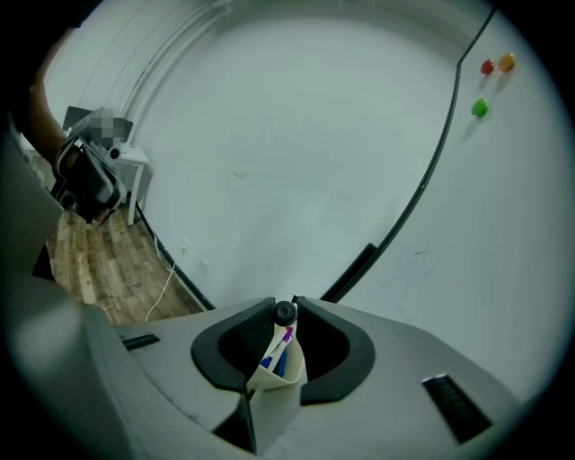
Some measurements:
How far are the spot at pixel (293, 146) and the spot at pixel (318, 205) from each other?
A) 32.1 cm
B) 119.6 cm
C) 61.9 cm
A) 32.1 cm
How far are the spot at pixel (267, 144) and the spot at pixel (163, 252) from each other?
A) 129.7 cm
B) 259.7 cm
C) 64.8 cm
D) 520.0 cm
A) 129.7 cm
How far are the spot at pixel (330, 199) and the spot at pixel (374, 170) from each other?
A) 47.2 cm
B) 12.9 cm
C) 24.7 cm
C) 24.7 cm
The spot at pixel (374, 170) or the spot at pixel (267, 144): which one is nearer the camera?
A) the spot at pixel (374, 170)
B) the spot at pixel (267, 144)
A) the spot at pixel (374, 170)
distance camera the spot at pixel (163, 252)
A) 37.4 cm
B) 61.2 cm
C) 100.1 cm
C) 100.1 cm
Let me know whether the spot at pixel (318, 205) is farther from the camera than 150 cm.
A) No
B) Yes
A) No
